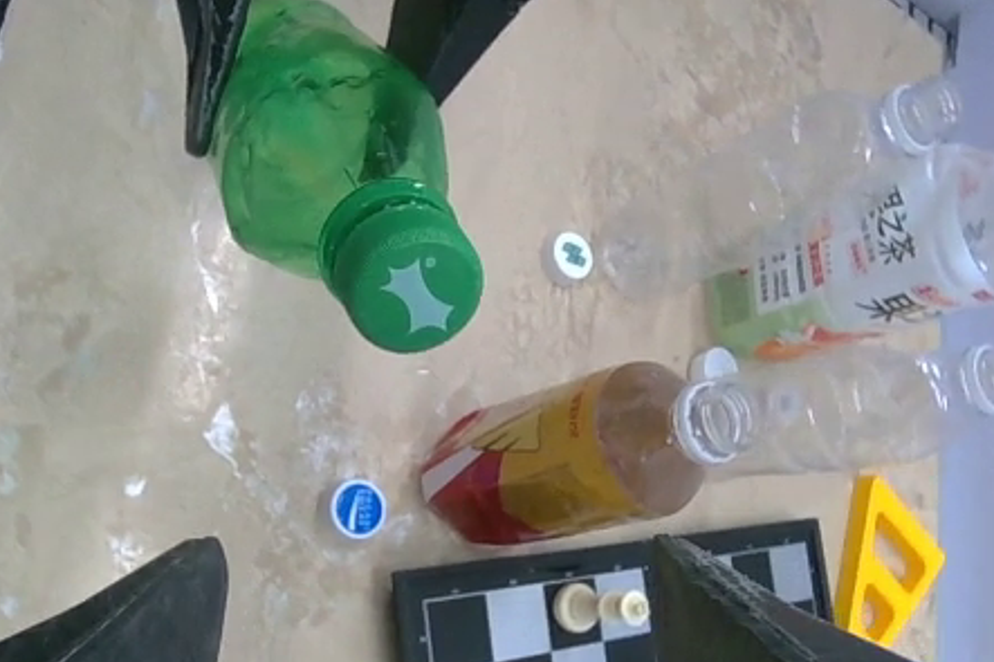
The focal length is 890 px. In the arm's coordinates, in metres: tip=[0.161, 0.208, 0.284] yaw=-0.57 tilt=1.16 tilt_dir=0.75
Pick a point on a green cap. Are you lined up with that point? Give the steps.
Green cap: at (398, 261)
Going straight down, the gripper lands at: (137, 611)
Offset right in the image ≈ -0.001 m
Offset up in the image ≈ 0.060 m
Image right, in the arm's axes = (cos(yaw), sin(yaw)) = (cos(-0.57), sin(-0.57)) = (0.842, -0.540)
Image up, in the arm's axes = (-sin(yaw), cos(yaw)) = (0.540, 0.842)
Move = offset right × image right + offset up × image up = -0.001 × (0.842, -0.540) + 0.060 × (0.540, 0.842) = (0.032, 0.051) m
Target = tip + move = (0.161, 0.208) + (0.032, 0.051) = (0.193, 0.259) m
Length of the move = √(0.032² + 0.051²) = 0.060 m
Lined up (within 0.02 m)? 0.060 ≥ 0.02, so no
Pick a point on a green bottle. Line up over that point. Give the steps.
Green bottle: at (328, 146)
Going straight down, the gripper lands at: (137, 611)
Offset right in the image ≈ -0.007 m (measured parallel to the ground, though from here the point appears right of the landing spot)
Offset up in the image ≈ 0.096 m
Image right, in the arm's axes = (cos(yaw), sin(yaw)) = (cos(-0.57), sin(-0.57)) = (0.842, -0.540)
Image up, in the arm's axes = (-sin(yaw), cos(yaw)) = (0.540, 0.842)
Move = offset right × image right + offset up × image up = -0.007 × (0.842, -0.540) + 0.096 × (0.540, 0.842) = (0.046, 0.085) m
Target = tip + move = (0.161, 0.208) + (0.046, 0.085) = (0.207, 0.293) m
Length of the move = √(0.046² + 0.085²) = 0.097 m
Lined up to begin with (within 0.02 m)? 0.097 ≥ 0.02, so no
